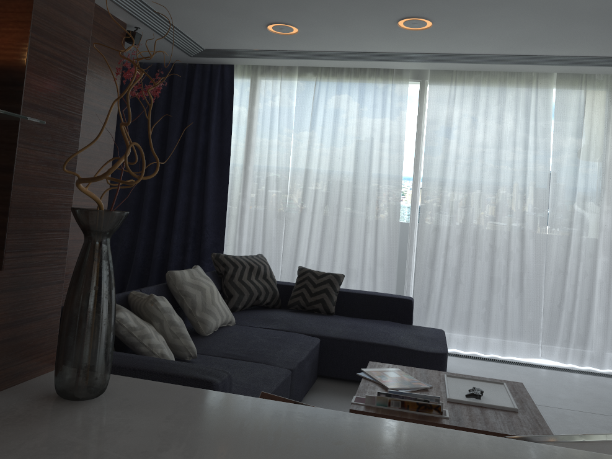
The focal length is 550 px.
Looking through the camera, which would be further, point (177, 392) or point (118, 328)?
point (118, 328)

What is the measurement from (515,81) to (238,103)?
2.69m

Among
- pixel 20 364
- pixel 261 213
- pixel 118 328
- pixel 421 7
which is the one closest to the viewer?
pixel 20 364

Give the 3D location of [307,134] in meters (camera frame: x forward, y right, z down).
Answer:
(5.39, 0.02, -0.95)

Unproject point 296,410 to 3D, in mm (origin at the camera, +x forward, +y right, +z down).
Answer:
(1048, -18, 334)

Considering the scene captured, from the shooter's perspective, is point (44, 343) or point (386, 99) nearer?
point (44, 343)

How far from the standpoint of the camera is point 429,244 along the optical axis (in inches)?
200

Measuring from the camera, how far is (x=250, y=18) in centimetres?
401

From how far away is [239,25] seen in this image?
4.19m

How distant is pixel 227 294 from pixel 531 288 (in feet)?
8.75

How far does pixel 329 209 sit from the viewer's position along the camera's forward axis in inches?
209

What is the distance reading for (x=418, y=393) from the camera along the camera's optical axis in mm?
2600

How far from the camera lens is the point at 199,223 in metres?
5.59

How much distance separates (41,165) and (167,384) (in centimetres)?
50

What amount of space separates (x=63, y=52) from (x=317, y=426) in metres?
0.86

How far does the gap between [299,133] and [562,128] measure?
94.8 inches

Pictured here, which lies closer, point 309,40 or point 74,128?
point 74,128

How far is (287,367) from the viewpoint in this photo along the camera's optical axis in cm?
304

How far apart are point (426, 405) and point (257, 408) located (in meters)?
1.47

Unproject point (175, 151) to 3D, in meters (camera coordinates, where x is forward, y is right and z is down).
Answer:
(5.56, -1.34, -0.80)

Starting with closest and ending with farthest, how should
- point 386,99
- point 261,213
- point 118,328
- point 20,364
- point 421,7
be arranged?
1. point 20,364
2. point 118,328
3. point 421,7
4. point 386,99
5. point 261,213

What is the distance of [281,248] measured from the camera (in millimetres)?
5421

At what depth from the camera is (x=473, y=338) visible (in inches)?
198
